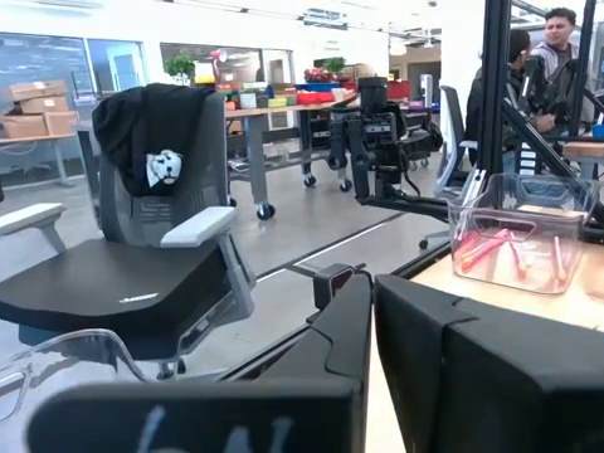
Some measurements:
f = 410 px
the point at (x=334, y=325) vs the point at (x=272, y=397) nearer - The point at (x=272, y=397)
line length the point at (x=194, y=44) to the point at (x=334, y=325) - 5.763 m
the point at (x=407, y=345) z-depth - 0.083 m
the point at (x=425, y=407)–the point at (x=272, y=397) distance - 0.050 m
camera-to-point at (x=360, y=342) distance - 0.067 m
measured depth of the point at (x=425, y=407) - 0.073 m
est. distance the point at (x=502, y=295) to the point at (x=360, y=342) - 0.512 m
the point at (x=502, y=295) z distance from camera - 0.508 m
